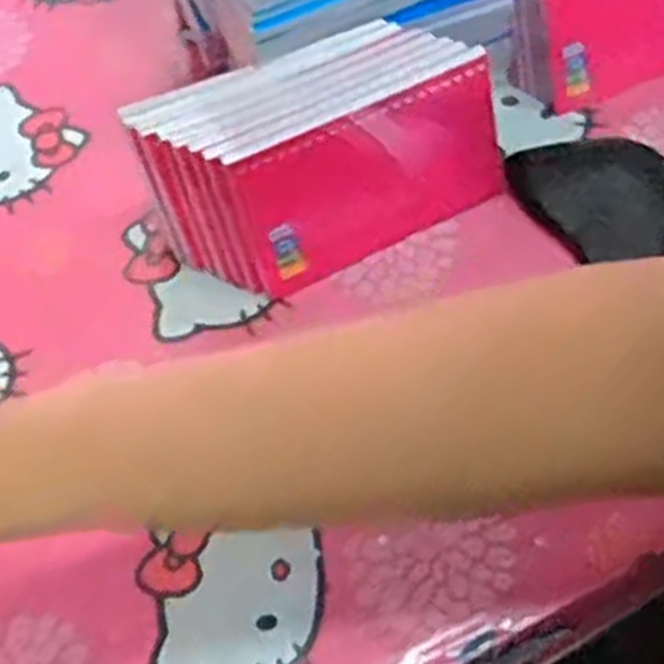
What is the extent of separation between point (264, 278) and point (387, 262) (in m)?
0.062

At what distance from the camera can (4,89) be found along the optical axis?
557mm

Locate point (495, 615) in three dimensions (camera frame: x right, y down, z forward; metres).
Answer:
(0.064, 0.110, 0.413)

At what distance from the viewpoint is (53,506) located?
283 millimetres

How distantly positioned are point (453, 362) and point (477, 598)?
152 millimetres

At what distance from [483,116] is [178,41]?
19.6 centimetres

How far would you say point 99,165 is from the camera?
1.725 feet

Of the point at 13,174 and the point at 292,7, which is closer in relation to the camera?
the point at 292,7

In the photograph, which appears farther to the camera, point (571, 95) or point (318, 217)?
point (571, 95)

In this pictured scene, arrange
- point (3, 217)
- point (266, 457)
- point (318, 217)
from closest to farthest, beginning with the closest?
point (266, 457)
point (318, 217)
point (3, 217)

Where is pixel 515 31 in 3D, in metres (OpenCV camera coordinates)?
(0.095, -0.154, 0.505)

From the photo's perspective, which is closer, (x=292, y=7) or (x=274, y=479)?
(x=274, y=479)

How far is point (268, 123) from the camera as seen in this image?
43.8 cm

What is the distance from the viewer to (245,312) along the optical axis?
0.480 metres

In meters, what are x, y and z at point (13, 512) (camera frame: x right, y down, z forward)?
(-0.086, 0.048, 0.279)

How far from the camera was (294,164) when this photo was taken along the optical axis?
442 mm

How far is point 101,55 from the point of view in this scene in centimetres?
57.0

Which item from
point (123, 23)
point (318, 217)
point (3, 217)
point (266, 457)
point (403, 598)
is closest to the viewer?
point (266, 457)

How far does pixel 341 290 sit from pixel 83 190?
14.9cm

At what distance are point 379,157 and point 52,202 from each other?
0.586 ft

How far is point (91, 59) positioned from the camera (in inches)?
22.41

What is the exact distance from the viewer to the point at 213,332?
0.475 meters

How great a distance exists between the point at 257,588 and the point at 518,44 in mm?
296
